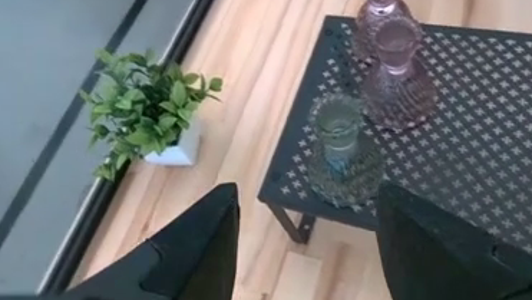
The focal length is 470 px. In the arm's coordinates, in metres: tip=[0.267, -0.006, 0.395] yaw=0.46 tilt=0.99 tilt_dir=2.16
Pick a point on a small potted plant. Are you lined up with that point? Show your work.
Small potted plant: pixel (144, 99)
Going straight down, the gripper lands: below the image
Offset right in the image: about -0.204 m
Offset up in the image: about 0.274 m
Image right, in the arm's axes = (cos(yaw), sin(yaw)) = (cos(0.46), sin(0.46)) = (0.896, 0.444)
Image up, in the arm's axes = (-sin(yaw), cos(yaw)) = (-0.444, 0.896)
Move = offset right * image right + offset up * image up = -0.204 * (0.896, 0.444) + 0.274 * (-0.444, 0.896) = (-0.304, 0.155) m
Goal = tip + move = (0.267, -0.006) + (-0.304, 0.155) = (-0.037, 0.149) m
Distance to move = sqrt((-0.304)^2 + 0.155^2) = 0.341 m
Lined up (within 0.02 m)? 0.341 >= 0.02, so no
